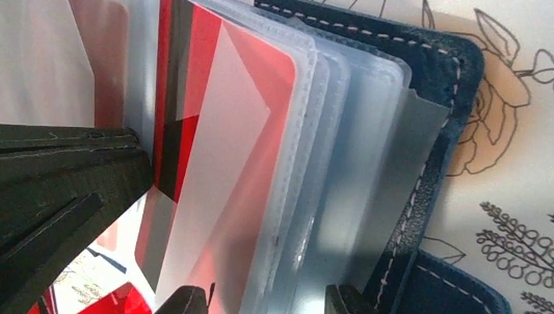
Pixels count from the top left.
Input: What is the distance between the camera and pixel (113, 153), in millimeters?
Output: 116 millimeters.
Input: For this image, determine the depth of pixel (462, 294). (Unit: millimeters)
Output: 85 millimeters.
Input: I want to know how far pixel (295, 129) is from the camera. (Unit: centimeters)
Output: 7.7 centimeters.
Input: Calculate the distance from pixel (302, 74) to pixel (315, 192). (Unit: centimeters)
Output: 2.3 centimeters.
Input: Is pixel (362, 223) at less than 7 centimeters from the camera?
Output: No.
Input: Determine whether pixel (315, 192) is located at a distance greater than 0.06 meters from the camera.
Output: Yes.
